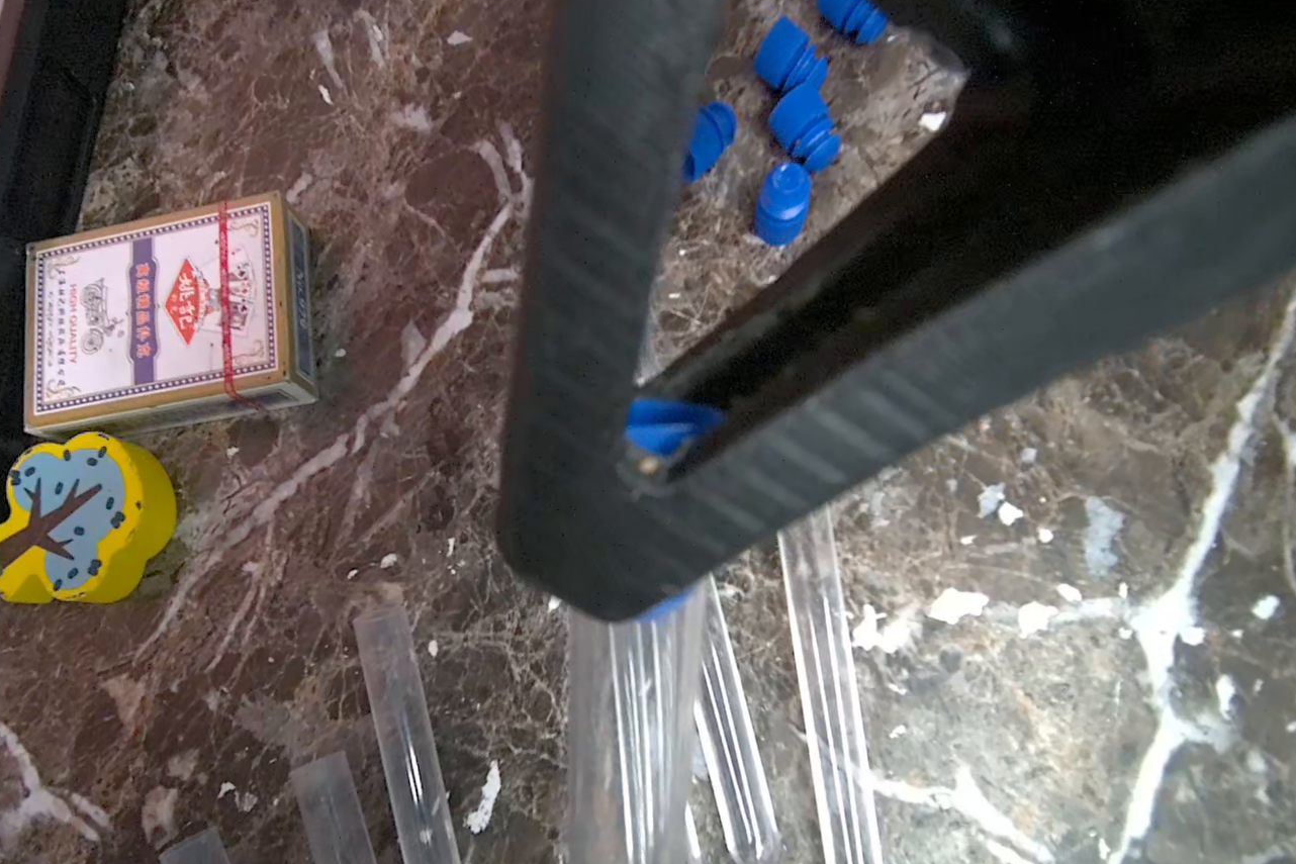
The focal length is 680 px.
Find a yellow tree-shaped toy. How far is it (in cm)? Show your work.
Position in the image: (79, 518)
Endpoints: (3, 520), (174, 515)
Size in pixels = sqrt((174 - 3)^2 + (520 - 515)^2) = 171 px
Real size ≈ 5.1 cm
Depth = focal length * real size / size in pixels = 680 * 5.1 / 171 = 20.3 cm
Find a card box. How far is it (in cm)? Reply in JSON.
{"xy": [170, 310], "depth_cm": 21.1}
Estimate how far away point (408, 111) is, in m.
0.232
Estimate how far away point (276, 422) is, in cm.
22.2
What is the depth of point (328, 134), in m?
0.234
